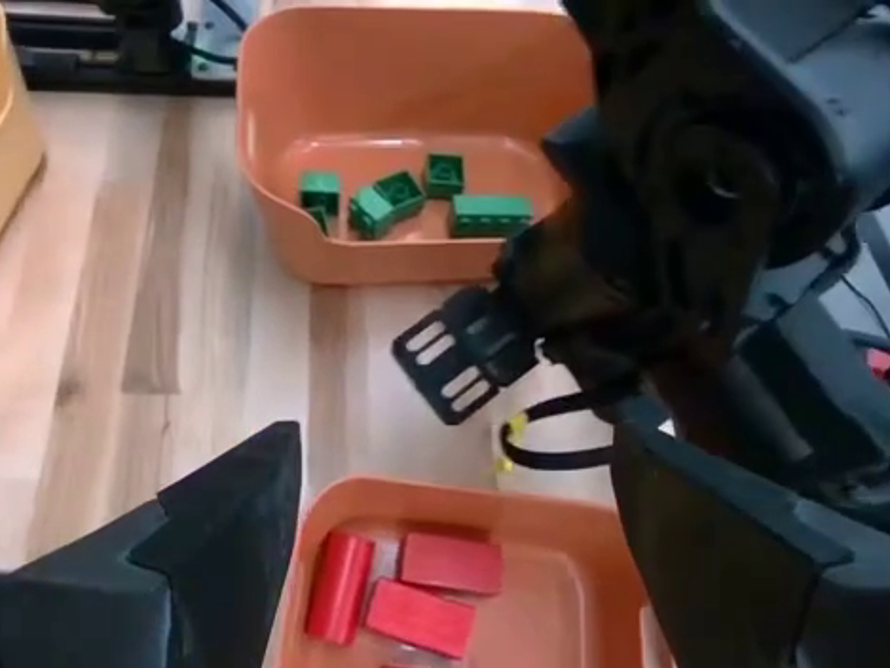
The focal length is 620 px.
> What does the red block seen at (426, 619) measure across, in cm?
roughly 3.0 cm
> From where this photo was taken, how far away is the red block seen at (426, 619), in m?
Roughly 0.358 m from the viewpoint.
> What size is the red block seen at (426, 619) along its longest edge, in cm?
close to 6.1 cm
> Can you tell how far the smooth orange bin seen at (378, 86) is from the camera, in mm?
Close to 508 mm.
